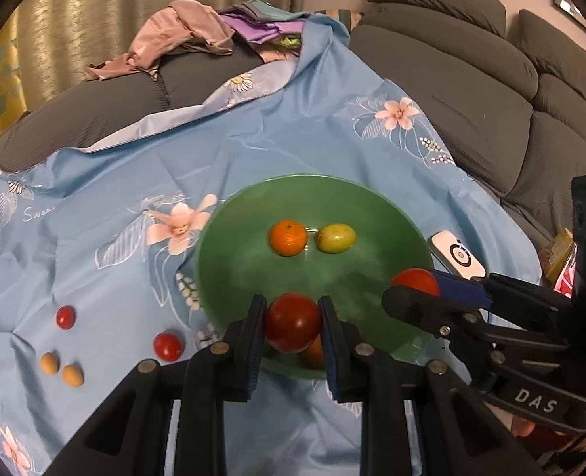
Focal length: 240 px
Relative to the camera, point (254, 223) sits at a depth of 26.3 cm.
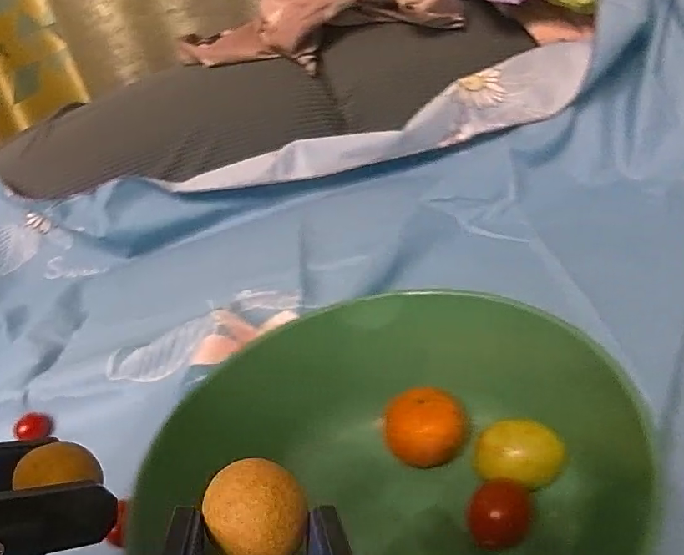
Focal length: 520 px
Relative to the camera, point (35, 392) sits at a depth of 35.5 cm.
